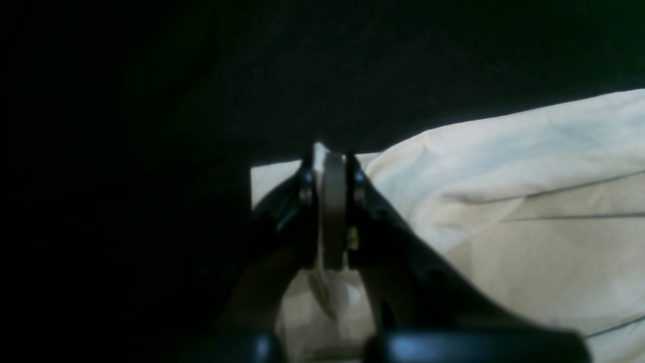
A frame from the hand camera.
camera depth of the point at (644, 269) (centimetres):
14.9
camera range to the point at (429, 141) (centimetres):
15.3
the point at (162, 61) observed depth (centimetres):
16.2
sensor-to-point at (551, 241) distance (centimetres):
15.1
